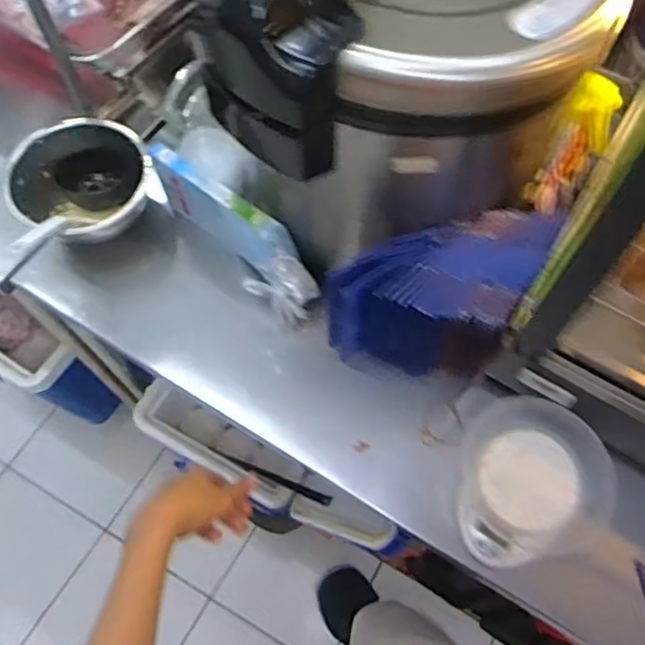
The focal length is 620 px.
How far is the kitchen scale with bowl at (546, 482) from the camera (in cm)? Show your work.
Edges: (524, 395), (524, 565)
Physical span: about 18.7 cm
Span in the image = 565 - 395 = 170 px
Depth = focal length * physical span / span in the image = 620 * 18.7 / 170 = 68.2 cm
